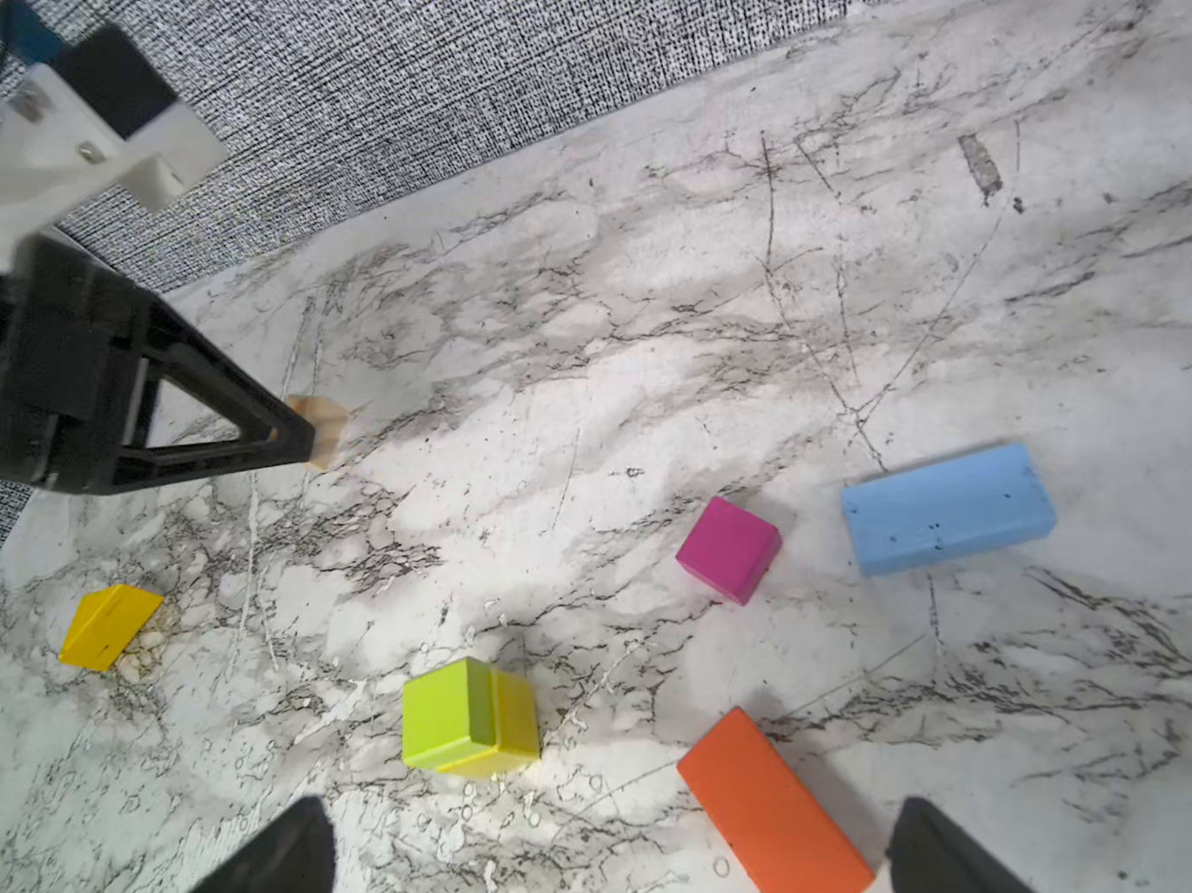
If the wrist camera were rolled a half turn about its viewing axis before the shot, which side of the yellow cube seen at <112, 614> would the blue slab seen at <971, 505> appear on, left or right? left
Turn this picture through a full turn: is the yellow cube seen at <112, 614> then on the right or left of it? left
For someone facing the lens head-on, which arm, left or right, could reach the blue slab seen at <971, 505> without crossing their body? left
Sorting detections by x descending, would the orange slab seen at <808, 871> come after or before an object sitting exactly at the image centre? before
